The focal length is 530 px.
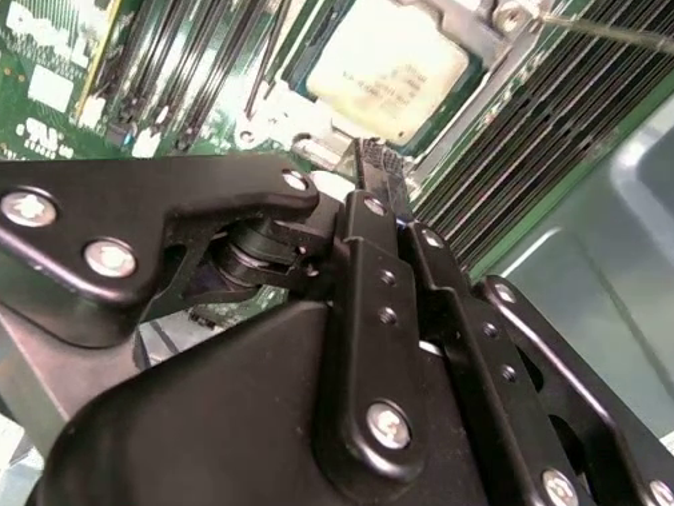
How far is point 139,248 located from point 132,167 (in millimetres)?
22

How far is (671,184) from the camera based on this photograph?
181 millimetres

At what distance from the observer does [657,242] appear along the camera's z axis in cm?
17.1

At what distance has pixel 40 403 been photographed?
67 millimetres

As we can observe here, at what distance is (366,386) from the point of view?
7.2 centimetres

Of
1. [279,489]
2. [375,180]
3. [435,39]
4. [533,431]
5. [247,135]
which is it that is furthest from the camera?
[247,135]

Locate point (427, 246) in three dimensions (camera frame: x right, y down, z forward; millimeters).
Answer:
(22, -2, 130)

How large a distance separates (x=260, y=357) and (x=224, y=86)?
5.27 inches

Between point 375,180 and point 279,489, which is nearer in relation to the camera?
point 279,489

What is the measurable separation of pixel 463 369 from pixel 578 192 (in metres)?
0.147

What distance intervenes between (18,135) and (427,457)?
195mm

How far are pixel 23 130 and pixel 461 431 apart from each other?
192 mm

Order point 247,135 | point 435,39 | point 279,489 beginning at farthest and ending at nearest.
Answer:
point 247,135 → point 435,39 → point 279,489

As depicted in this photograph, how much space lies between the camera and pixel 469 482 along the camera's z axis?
76 mm

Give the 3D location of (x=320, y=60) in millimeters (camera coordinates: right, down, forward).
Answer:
(-5, -63, 175)

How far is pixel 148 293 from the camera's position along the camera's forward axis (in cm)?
7.4

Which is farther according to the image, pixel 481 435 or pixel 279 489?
pixel 481 435

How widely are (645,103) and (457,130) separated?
6.8 centimetres

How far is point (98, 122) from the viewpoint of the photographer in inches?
6.94

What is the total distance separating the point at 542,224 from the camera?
0.724 ft

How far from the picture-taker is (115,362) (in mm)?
74

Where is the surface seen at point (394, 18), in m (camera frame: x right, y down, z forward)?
(0.018, -0.074, 0.167)
